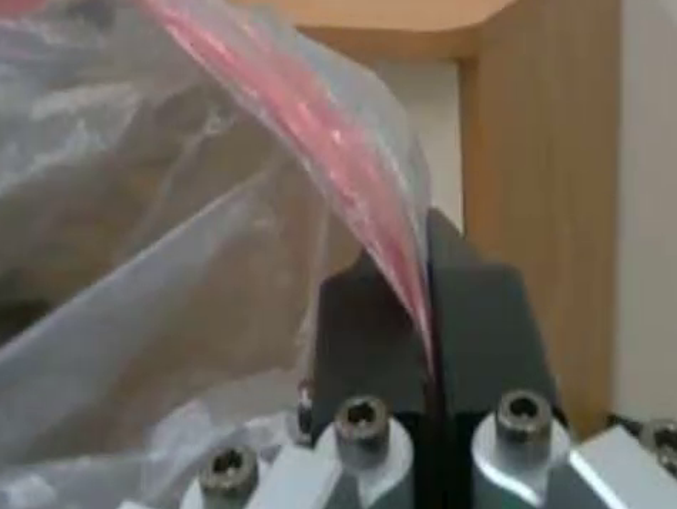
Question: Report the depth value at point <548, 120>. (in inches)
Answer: 18.3 in

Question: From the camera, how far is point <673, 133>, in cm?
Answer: 61.5 cm

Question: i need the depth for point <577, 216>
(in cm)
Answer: 55.9 cm

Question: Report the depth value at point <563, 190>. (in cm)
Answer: 51.7 cm

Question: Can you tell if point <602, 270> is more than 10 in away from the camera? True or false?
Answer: true

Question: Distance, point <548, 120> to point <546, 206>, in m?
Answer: 0.048 m

